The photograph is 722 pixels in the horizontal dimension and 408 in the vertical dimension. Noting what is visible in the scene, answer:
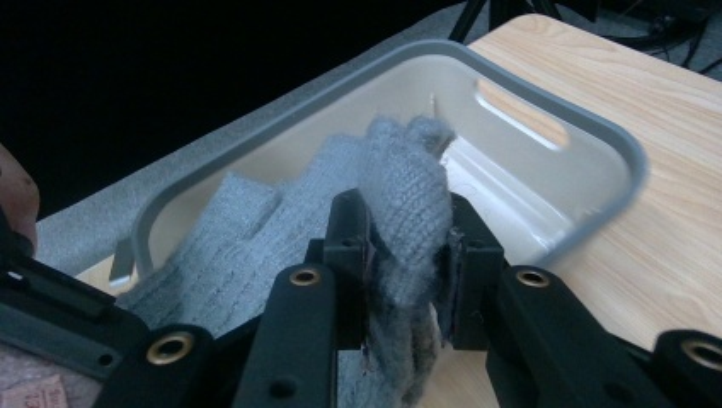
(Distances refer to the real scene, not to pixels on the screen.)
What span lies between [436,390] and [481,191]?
152 millimetres

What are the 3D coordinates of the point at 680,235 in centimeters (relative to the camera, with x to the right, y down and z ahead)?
(21.3, 2.1, 24.5)

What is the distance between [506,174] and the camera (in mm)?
298

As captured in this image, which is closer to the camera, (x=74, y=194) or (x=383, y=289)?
(x=383, y=289)

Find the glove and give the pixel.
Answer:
(407, 221)

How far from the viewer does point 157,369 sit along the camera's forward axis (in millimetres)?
53

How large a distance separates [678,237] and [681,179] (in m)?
0.05

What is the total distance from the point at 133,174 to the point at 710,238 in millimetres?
1489

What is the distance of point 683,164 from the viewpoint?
27.4cm

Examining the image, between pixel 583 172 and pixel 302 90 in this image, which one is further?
pixel 302 90

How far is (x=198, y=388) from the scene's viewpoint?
0.173 ft

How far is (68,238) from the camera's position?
3.910 feet

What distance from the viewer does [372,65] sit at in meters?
0.29

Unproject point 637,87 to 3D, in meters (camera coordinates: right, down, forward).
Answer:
(0.248, -0.104, 0.328)

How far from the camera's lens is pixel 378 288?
8.0 centimetres

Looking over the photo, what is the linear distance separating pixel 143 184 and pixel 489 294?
1.42 metres

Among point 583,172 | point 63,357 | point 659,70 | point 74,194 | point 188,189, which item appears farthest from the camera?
point 74,194

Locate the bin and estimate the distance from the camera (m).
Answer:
(613, 135), 0.197 m

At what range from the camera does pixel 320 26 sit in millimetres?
1220
